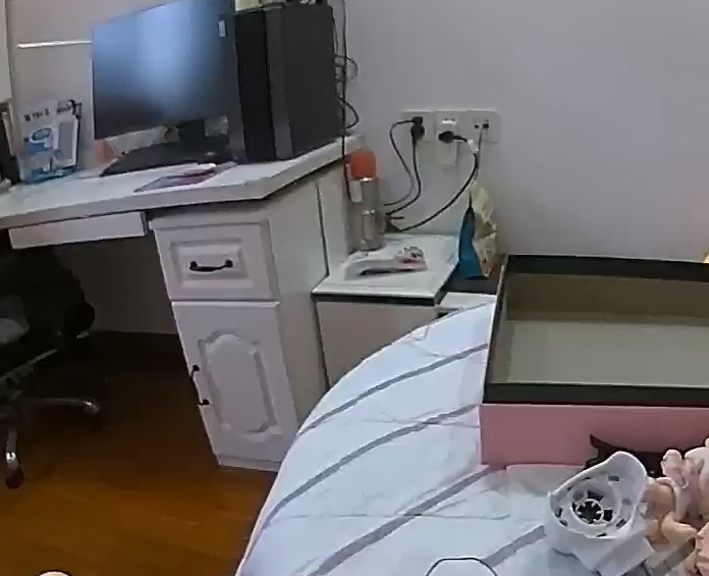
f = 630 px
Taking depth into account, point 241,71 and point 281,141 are 0.19 m apart.
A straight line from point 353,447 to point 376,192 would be 1.26 m long.
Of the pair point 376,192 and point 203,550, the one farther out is point 376,192.
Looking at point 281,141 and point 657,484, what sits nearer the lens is point 657,484.
